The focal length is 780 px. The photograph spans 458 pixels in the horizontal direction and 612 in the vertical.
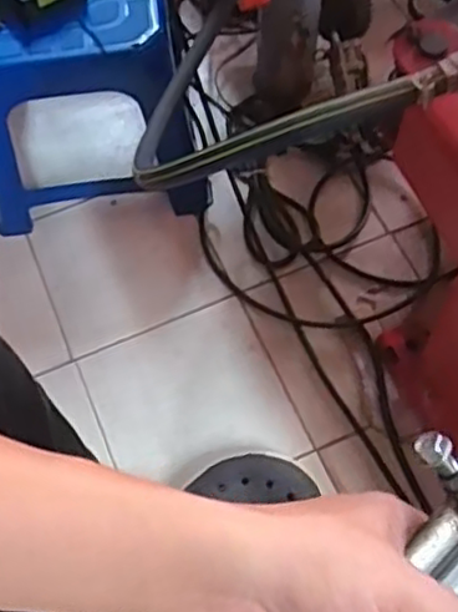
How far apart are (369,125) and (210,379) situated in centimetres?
38.8

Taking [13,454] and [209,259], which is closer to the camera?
[13,454]

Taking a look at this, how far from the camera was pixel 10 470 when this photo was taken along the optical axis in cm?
28.3

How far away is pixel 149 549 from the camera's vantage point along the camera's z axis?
279 mm

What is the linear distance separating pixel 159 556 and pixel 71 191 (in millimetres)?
709

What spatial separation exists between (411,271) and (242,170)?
9.42 inches

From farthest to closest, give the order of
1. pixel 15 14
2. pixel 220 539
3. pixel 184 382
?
pixel 184 382 > pixel 15 14 > pixel 220 539

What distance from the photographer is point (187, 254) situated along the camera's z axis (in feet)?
3.06

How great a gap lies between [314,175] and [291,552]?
0.75 meters

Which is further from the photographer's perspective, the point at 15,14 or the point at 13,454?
the point at 15,14

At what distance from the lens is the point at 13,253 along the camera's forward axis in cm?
96.0

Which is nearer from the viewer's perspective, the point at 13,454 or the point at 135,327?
the point at 13,454

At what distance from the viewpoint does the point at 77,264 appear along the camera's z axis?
3.073 feet

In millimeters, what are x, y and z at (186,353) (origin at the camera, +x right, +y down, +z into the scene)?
(-49, 54, 889)

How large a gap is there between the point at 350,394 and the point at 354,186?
0.908ft

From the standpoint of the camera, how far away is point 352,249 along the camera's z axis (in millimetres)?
936

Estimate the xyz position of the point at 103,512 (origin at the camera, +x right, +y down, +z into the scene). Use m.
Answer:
(-0.045, 0.074, 0.281)

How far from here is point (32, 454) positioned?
0.955ft

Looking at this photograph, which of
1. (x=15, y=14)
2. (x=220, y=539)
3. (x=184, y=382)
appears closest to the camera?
(x=220, y=539)

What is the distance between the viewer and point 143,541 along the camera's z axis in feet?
0.92

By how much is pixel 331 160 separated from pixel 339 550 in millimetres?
761

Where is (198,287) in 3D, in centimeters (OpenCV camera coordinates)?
(-3.6, -2.2, 91.1)

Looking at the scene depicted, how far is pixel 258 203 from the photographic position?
3.113 feet
